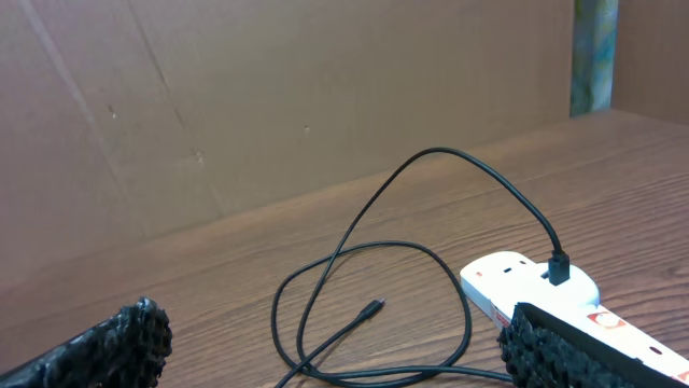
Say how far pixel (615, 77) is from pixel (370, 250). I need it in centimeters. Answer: 55 centimeters.
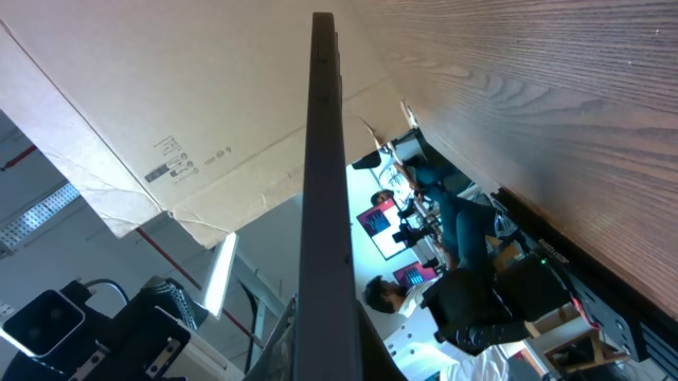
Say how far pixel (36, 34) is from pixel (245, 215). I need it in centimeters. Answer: 64 centimeters.
